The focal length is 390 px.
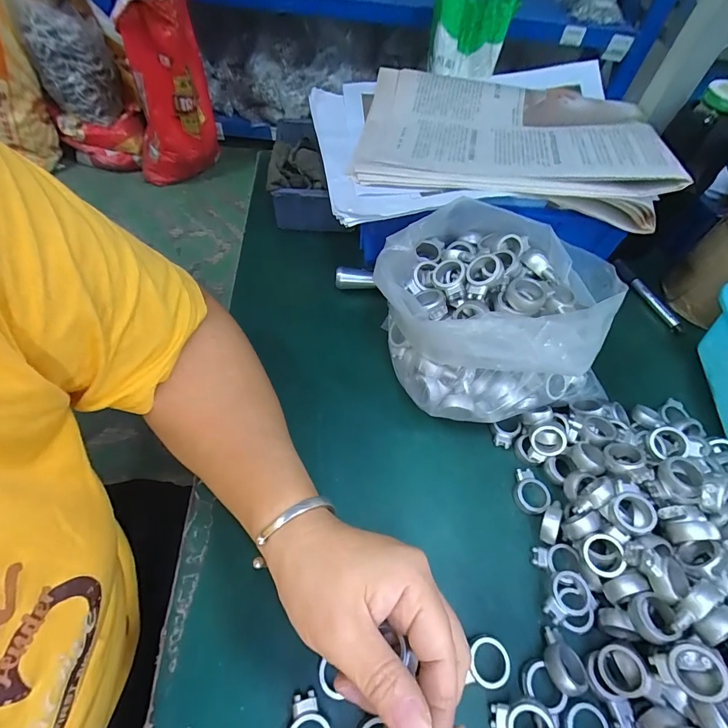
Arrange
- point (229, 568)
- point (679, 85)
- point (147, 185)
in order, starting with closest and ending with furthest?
point (229, 568) < point (679, 85) < point (147, 185)

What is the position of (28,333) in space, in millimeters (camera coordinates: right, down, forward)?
(-144, -13, 170)

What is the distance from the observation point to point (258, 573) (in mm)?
254

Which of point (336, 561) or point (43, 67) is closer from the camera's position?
point (336, 561)

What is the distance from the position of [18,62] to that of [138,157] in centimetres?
54.3

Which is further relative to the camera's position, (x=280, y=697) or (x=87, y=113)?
(x=87, y=113)

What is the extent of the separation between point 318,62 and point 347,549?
7.093 ft

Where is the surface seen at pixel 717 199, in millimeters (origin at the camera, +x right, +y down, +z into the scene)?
(402, -187, 434)

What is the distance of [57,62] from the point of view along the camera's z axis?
1954 mm

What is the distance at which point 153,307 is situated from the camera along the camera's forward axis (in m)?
0.234

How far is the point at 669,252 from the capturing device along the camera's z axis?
46.2 centimetres

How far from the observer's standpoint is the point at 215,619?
0.801ft

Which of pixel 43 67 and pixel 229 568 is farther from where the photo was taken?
pixel 43 67

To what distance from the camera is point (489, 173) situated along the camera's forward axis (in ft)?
1.096

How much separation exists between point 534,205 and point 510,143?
2.66 inches

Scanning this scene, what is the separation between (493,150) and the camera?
1.158ft

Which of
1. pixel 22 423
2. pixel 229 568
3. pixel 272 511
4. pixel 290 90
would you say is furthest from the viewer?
pixel 290 90

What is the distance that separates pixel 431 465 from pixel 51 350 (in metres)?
0.253

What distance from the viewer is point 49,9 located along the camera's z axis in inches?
74.59

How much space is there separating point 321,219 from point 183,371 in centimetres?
25.8

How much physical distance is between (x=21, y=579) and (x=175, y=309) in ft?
0.503

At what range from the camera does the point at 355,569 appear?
0.185 metres

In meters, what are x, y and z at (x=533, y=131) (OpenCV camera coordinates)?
(0.167, -0.228, 0.379)
